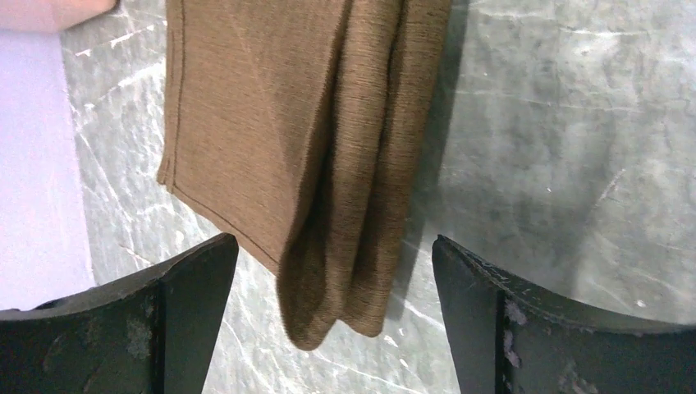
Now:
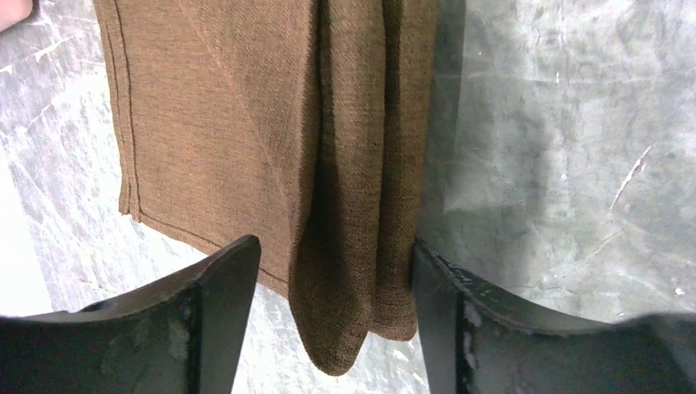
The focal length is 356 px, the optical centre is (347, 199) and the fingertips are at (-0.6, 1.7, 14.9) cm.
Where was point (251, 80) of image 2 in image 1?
[279, 96]
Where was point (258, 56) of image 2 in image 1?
[288, 77]
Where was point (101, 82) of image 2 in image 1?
[162, 70]
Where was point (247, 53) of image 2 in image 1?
[279, 73]
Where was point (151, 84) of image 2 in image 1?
[200, 79]
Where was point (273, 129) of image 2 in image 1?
[291, 140]
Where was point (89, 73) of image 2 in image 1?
[154, 62]
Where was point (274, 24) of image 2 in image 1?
[305, 52]
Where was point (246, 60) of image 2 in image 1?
[278, 79]
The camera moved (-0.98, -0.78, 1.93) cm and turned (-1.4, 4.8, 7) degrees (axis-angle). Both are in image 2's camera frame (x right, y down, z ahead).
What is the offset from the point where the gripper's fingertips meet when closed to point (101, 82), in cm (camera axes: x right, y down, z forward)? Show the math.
Match in image 1: (162, 70)
Lens distortion: small
With the camera's turn undone = (162, 70) rotated by (1.4, -4.8, -7) degrees = (104, 80)
Shift in x = 104 - 101 = 3 px, too small to triangulate
Depth: about 26.0 cm
Right of the camera: about -18.2 cm
Down from the camera: about -8.7 cm
From the fingertips = (right, down, depth) - fingertips = (-18.2, -8.7, 26.0) - (-0.6, 1.7, 14.9) = (-17.6, -10.4, 11.1) cm
Between the fingers? no
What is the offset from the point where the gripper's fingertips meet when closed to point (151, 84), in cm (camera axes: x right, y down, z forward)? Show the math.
Match in image 1: (200, 79)
Lens distortion: small
With the camera's turn undone = (200, 79) rotated by (1.4, -4.8, -7) degrees = (147, 86)
Shift in x = 147 - 151 = -4 px, too small to triangulate
Depth: about 22.5 cm
Right of the camera = (x - centre x) * depth / focal length = (151 - 347) * 22.5 / 356 = -12.4 cm
Down from the camera = (y - centre y) * depth / focal length = (84 - 199) * 22.5 / 356 = -7.3 cm
From the fingertips = (right, down, depth) - fingertips = (-12.4, -7.3, 22.5) - (-0.6, 1.7, 14.9) = (-11.8, -9.0, 7.6) cm
Between the fingers? no
